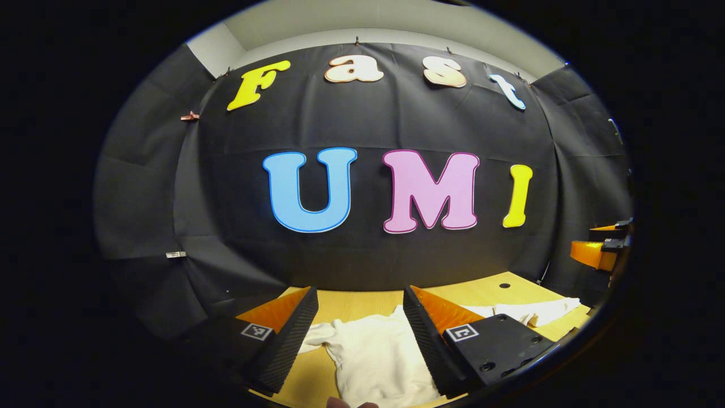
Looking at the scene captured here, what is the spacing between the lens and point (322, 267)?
0.67 meters

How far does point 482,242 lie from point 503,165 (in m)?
0.38

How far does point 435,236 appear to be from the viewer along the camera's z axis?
63.1cm

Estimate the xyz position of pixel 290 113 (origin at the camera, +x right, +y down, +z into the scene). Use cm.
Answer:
(-26.7, -40.1, 55.6)

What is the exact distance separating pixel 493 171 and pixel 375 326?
0.77 m

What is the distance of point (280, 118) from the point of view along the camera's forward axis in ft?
1.83

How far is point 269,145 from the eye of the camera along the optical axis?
56.8cm

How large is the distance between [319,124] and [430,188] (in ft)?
1.53

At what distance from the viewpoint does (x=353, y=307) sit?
0.58m

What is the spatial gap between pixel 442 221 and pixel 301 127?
0.64m

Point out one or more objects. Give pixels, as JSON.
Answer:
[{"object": "white garment", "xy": [374, 357]}, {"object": "wooden table", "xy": [509, 288]}]

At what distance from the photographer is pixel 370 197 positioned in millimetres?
602

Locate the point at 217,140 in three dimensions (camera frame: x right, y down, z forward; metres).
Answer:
(-0.633, -0.334, 0.553)

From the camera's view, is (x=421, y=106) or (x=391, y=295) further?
(x=391, y=295)

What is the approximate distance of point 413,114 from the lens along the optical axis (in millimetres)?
563

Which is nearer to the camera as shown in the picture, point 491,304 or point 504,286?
point 491,304

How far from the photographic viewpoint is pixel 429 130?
56.6cm
